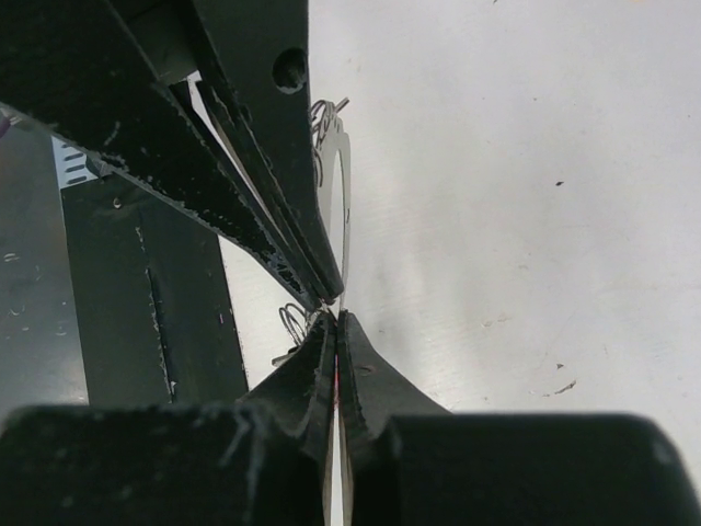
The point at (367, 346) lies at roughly 11.2 cm from the camera.
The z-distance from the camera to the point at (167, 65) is 8.5 cm.
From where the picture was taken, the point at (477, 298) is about 36.8 cm away.
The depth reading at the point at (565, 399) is 35.3 cm.
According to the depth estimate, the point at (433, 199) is 38.2 cm from the camera.
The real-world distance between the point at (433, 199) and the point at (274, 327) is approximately 16.2 cm.
